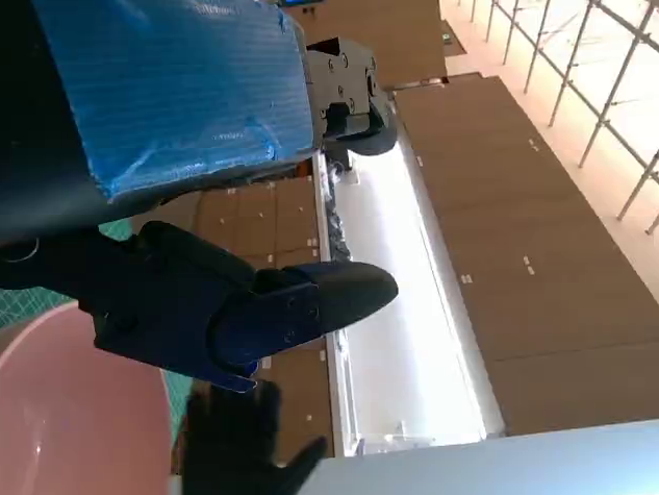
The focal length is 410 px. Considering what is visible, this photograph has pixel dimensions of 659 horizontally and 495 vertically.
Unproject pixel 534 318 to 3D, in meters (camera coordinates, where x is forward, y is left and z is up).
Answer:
(1.962, -0.988, -0.341)

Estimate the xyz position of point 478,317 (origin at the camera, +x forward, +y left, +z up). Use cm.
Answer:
(201.0, -73.3, -34.4)

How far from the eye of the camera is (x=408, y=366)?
219.8 centimetres

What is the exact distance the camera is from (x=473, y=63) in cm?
434.5

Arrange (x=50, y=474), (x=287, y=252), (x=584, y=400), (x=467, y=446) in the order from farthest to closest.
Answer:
(x=287, y=252), (x=584, y=400), (x=467, y=446), (x=50, y=474)

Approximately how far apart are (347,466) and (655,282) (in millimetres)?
2600

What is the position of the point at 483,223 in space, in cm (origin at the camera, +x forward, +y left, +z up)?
(238.3, -89.8, 14.0)

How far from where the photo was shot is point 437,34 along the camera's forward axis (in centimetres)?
365.1

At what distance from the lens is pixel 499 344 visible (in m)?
1.905

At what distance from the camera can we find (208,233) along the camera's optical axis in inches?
98.22

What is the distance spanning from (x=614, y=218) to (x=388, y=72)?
224.3 centimetres

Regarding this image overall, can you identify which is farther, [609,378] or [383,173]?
[383,173]

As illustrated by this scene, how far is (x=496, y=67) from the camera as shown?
4.276 meters

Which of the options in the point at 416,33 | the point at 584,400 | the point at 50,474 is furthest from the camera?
the point at 416,33

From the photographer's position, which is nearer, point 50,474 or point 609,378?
point 50,474

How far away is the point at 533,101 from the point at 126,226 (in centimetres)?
422.2

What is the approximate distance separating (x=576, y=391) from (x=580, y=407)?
0.229ft

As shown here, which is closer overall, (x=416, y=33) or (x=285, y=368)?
(x=285, y=368)

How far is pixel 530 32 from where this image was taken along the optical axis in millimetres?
4222

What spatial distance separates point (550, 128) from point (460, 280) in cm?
224.3

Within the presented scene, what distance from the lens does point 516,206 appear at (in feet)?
7.974

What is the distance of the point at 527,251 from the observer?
7.271 ft

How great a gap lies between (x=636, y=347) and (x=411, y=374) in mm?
1023
